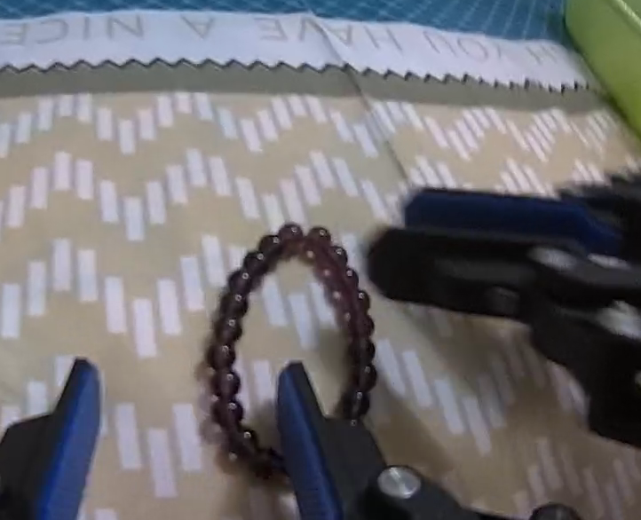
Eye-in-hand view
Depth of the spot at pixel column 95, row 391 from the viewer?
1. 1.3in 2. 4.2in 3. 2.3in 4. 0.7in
2. 4.2in

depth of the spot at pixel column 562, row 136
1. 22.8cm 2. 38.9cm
1. 22.8cm

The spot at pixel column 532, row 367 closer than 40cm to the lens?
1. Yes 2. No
1. Yes

